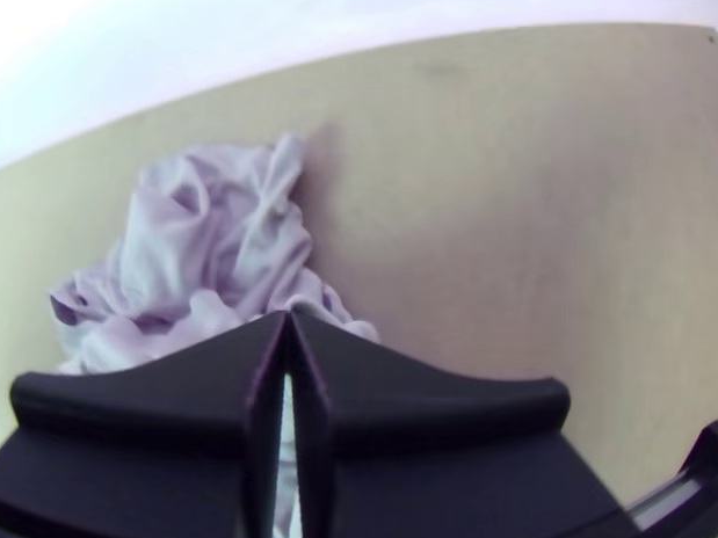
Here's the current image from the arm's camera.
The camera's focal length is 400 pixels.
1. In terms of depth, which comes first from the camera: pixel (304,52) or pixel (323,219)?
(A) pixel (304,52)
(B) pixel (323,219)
B
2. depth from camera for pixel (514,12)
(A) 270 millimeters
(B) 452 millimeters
A
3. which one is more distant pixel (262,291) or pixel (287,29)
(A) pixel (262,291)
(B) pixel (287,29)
B
